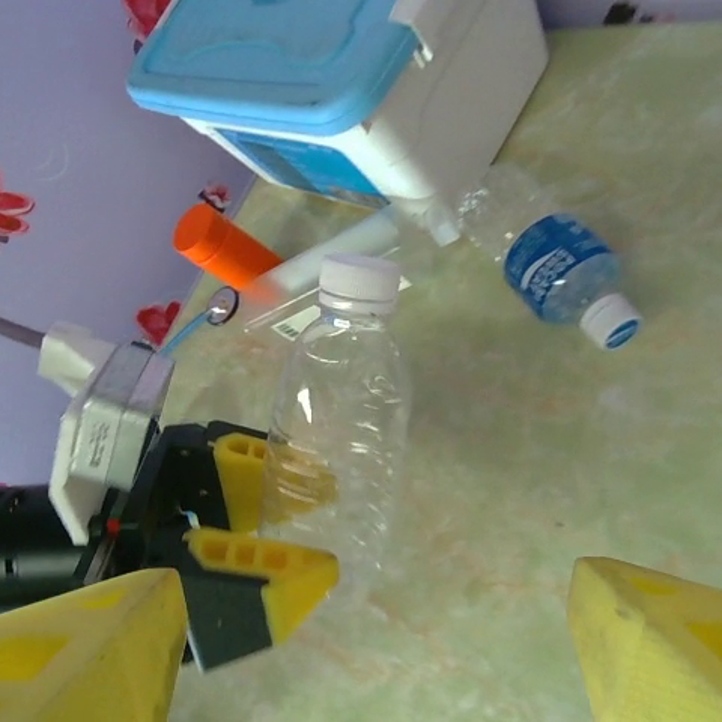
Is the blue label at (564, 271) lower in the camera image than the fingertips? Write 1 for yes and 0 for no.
0
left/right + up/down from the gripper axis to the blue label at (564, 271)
right 12.3 centimeters; down 3.0 centimeters
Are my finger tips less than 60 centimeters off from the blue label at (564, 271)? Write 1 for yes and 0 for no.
1
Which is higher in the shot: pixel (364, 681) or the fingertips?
the fingertips
